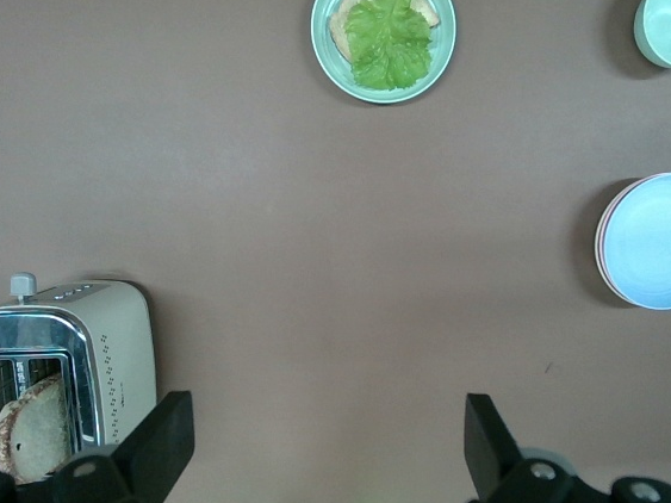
Question: Quick one: depth of pixel (634, 246)? Give it in cm. Digits only.
Answer: 66.5

Question: Where along the depth axis is pixel (325, 204), counting from the camera? Give it in cm. Digits only.
Answer: 67.3

Question: need distance pixel (494, 364) to pixel (467, 229)
Give it in cm. Digits only.
Answer: 21.4

Question: What's the depth to pixel (494, 364)? Give it in cm. Digits only.
Answer: 70.3

Question: Does pixel (6, 80) lie beyond 50 centimeters of the camera? Answer yes or no.
Answer: Yes

